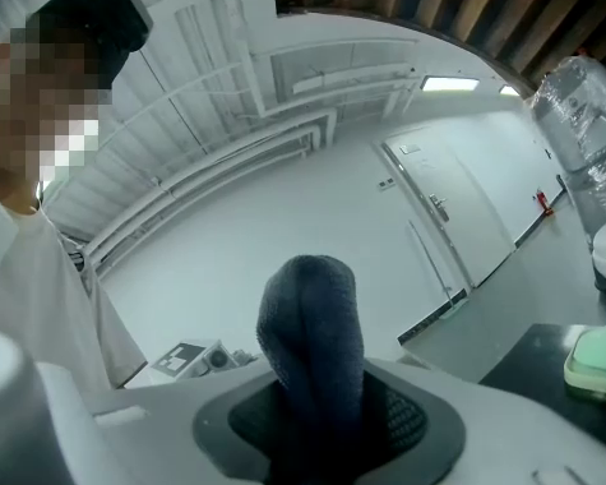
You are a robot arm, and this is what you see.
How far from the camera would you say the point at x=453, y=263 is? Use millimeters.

1599

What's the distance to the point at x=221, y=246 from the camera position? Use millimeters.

1879

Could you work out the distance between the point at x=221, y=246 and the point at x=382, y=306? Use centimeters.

164.9

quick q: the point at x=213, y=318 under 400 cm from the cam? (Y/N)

Y

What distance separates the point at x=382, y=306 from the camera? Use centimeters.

158.6

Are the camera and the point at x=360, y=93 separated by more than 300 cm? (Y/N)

N

